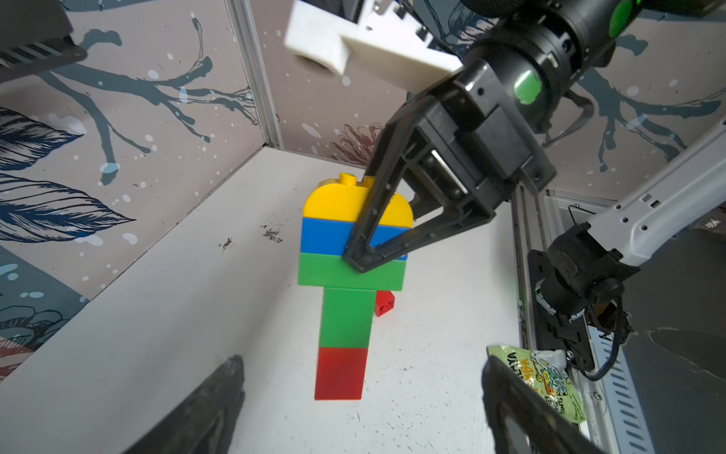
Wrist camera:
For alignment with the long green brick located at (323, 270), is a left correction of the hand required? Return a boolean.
True

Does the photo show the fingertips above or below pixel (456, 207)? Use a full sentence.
In the photo, the fingertips are below pixel (456, 207).

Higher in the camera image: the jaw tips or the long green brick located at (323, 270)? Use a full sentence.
The long green brick located at (323, 270) is higher in the camera image.

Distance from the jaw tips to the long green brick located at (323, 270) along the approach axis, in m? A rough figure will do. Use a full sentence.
Projected onto the approach axis, the distance from the fingertips to the long green brick located at (323, 270) comes to 0.06 metres.

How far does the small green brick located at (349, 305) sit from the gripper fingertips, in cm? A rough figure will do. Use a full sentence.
Distance from the claw tips to the small green brick located at (349, 305) is estimated at 6 centimetres.

